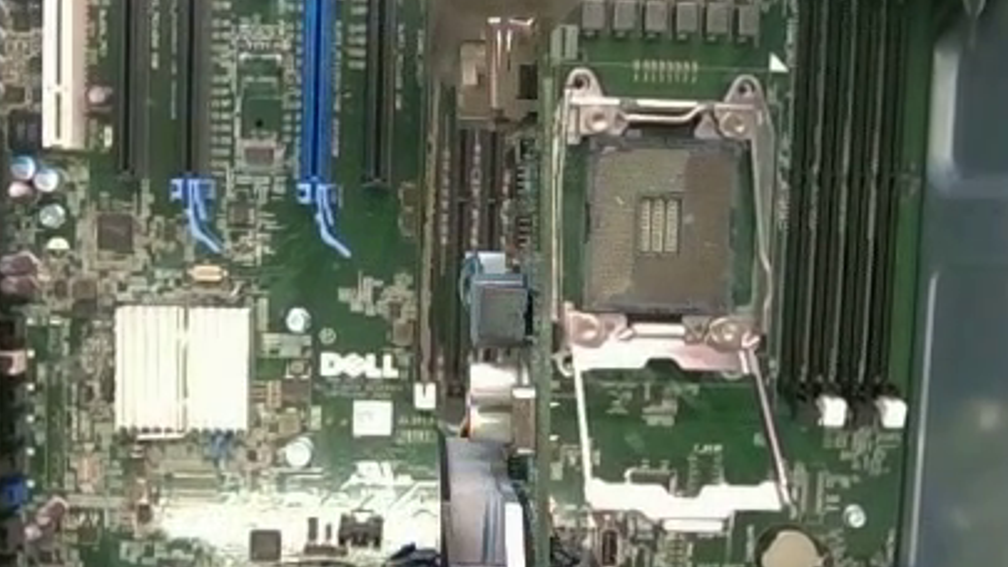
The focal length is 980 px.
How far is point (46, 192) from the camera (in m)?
0.323
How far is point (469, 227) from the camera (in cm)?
32.8
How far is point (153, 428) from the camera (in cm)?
32.8
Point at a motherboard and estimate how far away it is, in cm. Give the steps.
Pixel: (299, 259)
Edge pixels: (13, 166), (918, 190)
Size in the image = √((918 - 13)² + (190 - 166)²) = 905 px
Real size ≈ 30.3 cm
Depth = focal length · real size / size in the image = 980 · 30.3 / 905 = 32.8 cm
